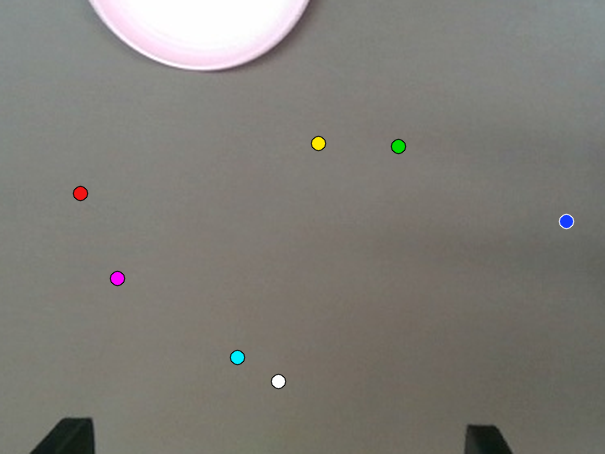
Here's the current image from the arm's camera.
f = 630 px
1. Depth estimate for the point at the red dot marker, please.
Around 598 mm
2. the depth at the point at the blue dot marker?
Around 603 mm
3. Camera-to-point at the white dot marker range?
Around 658 mm
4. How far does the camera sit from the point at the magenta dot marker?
Around 624 mm
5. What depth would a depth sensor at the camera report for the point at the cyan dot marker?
Around 649 mm
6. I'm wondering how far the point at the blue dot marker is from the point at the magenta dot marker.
Around 443 mm
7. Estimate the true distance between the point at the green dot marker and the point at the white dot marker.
Around 273 mm
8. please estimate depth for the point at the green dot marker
Around 581 mm
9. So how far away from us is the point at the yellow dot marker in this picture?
Around 581 mm
